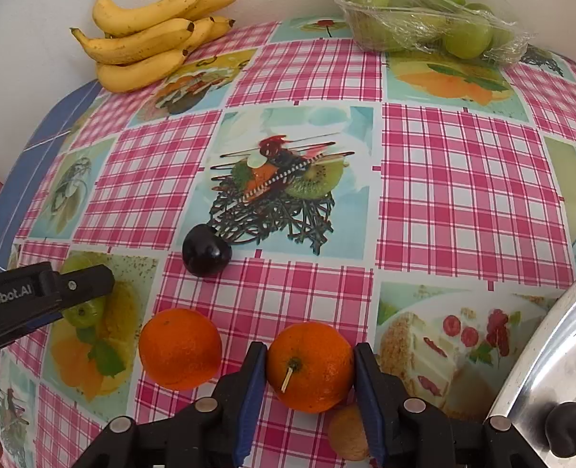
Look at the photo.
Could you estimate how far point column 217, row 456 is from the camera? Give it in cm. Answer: Close to 5.8 cm.
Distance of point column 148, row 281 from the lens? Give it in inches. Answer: About 6.7 in from the camera.
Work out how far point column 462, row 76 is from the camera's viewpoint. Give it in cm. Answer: That's 19.0 cm.
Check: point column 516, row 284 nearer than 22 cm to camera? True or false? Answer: true
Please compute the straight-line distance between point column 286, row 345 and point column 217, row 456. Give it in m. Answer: About 0.054 m, straight-line.
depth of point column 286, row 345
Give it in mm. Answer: 107 mm from the camera.
